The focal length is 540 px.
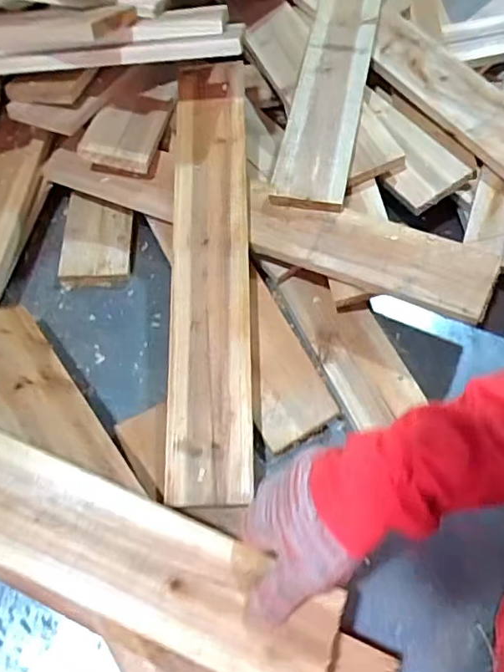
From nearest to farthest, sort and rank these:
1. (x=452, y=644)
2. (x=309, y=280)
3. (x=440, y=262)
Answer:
1. (x=452, y=644)
2. (x=440, y=262)
3. (x=309, y=280)

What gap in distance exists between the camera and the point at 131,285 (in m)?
0.618

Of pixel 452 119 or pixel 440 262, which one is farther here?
pixel 452 119

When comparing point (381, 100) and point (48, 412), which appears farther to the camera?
point (381, 100)

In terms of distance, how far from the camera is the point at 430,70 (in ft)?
2.200

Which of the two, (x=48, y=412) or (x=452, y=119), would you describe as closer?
(x=48, y=412)

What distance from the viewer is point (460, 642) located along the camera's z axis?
442mm

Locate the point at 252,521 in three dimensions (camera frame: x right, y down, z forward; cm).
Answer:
(0.0, 13.0, 37.5)

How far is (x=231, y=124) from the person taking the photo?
0.615 m

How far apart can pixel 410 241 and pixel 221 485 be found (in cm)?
30.9

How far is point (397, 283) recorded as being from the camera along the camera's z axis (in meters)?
0.537

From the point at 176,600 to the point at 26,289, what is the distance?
15.70 inches

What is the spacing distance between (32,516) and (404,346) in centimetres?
39.9

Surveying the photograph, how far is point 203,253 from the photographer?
0.555 m

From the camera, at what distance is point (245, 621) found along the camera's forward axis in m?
0.360

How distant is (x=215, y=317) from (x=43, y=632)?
0.308m

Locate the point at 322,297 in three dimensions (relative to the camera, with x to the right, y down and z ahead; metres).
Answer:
(0.077, -0.042, 0.595)

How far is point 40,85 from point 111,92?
0.264ft

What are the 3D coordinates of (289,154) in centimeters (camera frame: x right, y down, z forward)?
(4.1, -19.8, 59.2)

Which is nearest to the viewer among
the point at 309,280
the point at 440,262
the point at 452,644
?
the point at 452,644

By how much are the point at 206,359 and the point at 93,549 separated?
0.653 feet

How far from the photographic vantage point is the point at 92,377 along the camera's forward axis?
56.1 cm

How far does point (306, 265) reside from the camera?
0.565m
